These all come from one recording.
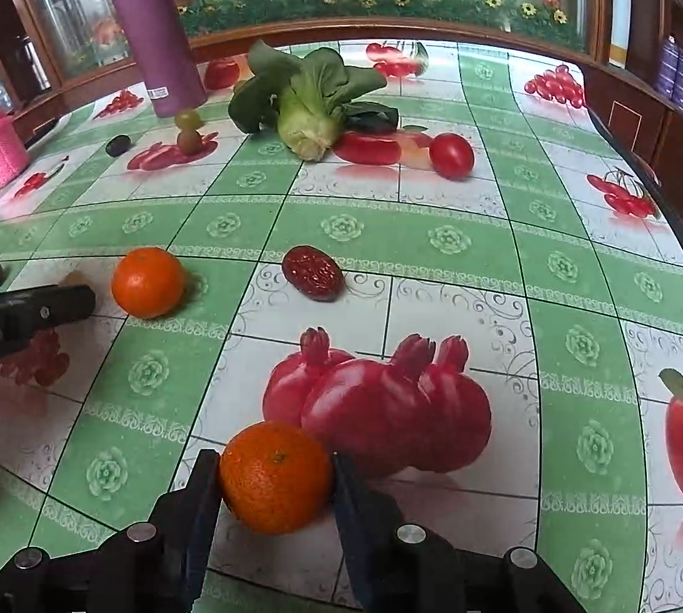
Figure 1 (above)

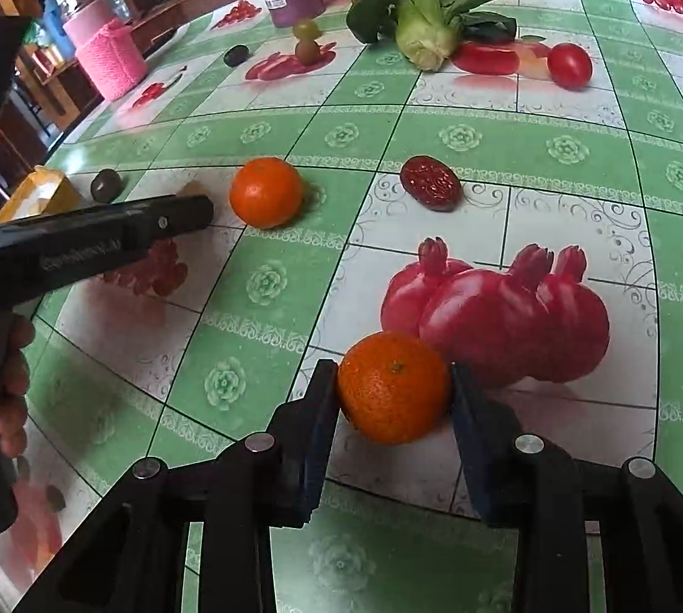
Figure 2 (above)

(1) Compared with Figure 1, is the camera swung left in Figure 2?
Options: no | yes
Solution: yes
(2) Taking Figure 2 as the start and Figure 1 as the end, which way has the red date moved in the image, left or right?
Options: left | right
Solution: left
